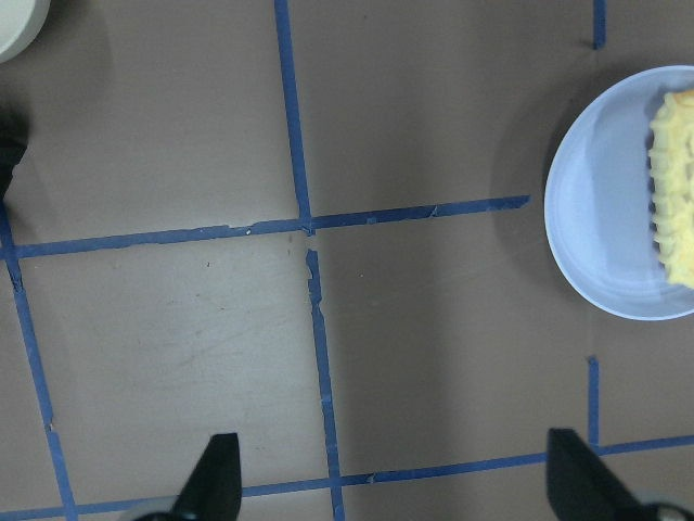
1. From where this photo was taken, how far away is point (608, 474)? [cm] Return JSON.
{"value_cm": 11.7}
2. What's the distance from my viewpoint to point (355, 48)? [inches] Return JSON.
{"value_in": 15.2}
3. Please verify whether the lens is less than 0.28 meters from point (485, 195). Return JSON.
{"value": false}
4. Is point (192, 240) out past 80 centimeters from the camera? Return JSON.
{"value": false}
